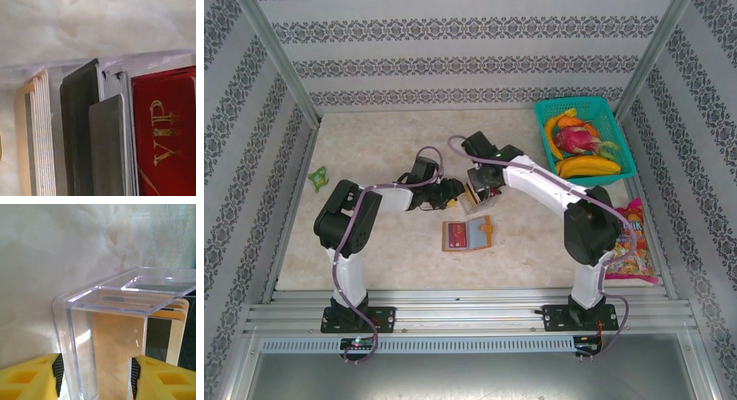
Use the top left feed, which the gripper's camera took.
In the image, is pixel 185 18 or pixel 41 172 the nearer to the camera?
pixel 41 172

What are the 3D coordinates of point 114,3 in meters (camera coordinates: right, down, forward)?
(0.011, -0.058, 0.214)

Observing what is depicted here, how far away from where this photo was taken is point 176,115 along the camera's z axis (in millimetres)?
139

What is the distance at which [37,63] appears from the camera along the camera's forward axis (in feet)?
0.693

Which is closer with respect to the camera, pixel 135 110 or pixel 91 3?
pixel 135 110

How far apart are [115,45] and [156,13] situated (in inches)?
1.31

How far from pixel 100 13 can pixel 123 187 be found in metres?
0.120

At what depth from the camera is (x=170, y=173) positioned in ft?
0.467

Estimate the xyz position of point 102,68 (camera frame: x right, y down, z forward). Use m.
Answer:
(0.002, -0.012, 0.143)

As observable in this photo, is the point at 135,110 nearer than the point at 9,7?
Yes

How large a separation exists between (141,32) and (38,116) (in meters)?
0.093

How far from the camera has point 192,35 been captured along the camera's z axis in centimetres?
21.2

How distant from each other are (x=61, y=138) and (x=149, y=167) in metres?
0.044

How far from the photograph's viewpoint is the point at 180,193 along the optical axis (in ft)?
0.458

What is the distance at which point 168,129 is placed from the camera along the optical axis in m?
0.142

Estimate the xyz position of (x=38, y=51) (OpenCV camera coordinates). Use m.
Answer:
(-0.036, -0.028, 0.212)

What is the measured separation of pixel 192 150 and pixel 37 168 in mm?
69

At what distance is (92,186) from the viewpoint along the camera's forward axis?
148mm

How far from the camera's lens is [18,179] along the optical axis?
207mm

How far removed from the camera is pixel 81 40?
0.696ft

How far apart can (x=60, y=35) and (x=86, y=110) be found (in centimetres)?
7.9
